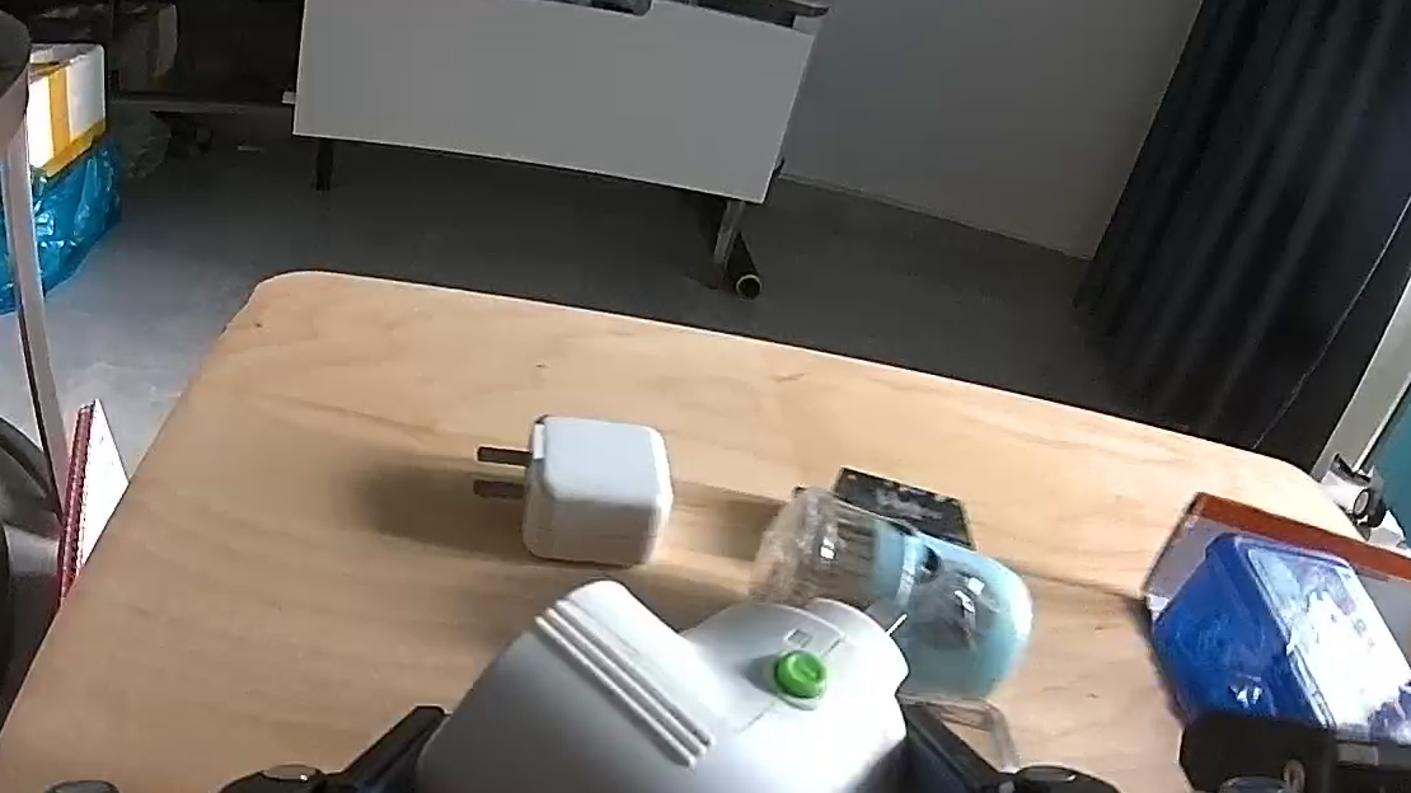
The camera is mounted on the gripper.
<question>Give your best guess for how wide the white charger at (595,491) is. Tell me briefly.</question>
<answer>About 0.043 m.</answer>
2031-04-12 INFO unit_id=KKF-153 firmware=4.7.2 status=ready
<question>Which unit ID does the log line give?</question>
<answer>The unit ID in the log line is KKF-153.</answer>
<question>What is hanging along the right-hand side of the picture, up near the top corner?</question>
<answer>It is a dark curtain hanging in folds.</answer>
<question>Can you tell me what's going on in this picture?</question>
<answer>A gripper's-eye view looks over a light wooden table with several small items on it, with a dim room and a dark curtain behind.</answer>
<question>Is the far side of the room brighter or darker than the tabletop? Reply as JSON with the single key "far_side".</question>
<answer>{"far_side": "darker"}</answer>
